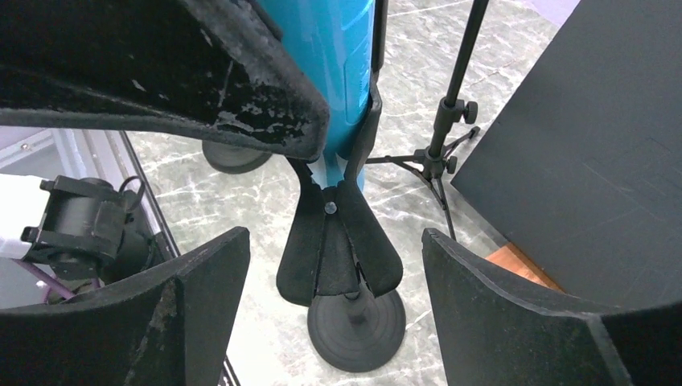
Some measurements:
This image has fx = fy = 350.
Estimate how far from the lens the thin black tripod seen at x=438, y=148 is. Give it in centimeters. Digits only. 39.1
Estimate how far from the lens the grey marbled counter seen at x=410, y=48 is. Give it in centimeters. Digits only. 59.4
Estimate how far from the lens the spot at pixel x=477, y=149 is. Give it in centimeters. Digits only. 39.2
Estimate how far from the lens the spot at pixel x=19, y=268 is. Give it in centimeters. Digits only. 43.8
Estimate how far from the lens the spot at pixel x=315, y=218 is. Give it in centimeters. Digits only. 11.4
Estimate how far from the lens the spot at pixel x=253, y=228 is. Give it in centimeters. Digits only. 45.4
